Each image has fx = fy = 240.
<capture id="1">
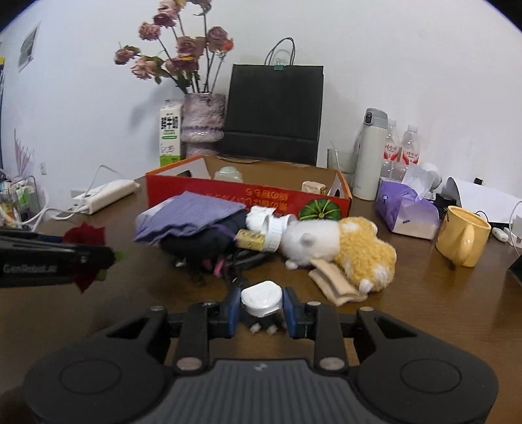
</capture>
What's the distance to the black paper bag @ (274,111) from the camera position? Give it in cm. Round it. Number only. 55
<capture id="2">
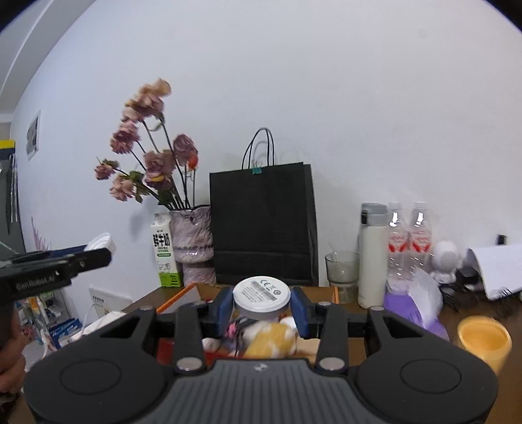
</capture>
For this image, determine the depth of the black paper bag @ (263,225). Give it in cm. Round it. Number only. 55
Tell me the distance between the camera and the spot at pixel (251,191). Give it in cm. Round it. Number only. 55
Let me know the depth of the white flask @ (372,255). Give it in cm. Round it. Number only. 45
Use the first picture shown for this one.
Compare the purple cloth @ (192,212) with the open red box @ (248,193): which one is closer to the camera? purple cloth
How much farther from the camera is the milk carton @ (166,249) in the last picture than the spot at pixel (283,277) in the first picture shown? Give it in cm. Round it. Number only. 42
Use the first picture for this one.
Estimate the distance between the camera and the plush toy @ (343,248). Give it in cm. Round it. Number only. 25
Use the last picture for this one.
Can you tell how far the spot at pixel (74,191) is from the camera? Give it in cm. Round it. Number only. 96
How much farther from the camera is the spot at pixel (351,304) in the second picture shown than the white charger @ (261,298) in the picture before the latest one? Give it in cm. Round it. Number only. 38
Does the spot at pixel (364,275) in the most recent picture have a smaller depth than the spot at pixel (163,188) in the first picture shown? no
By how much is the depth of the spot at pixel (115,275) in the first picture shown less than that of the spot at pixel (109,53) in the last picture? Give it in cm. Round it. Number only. 49
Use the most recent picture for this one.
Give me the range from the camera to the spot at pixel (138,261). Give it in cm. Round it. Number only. 87
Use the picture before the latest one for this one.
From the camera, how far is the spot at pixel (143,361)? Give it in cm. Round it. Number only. 5
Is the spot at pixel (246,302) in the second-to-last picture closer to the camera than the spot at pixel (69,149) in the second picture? yes
